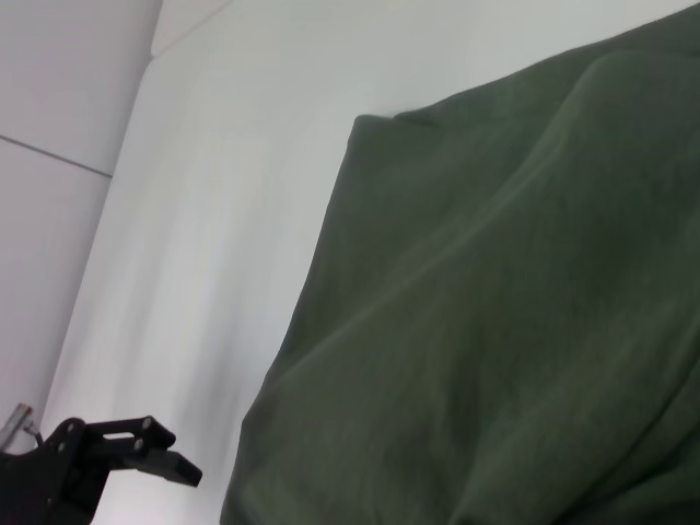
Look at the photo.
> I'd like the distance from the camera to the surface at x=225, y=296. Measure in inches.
19.5 inches
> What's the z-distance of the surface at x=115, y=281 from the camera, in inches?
28.4 inches
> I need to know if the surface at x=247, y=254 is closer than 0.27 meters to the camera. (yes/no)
No
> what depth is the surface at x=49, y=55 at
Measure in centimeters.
83.4 centimeters
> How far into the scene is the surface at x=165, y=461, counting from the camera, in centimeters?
38.8 centimeters
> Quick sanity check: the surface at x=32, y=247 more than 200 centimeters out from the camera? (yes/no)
No
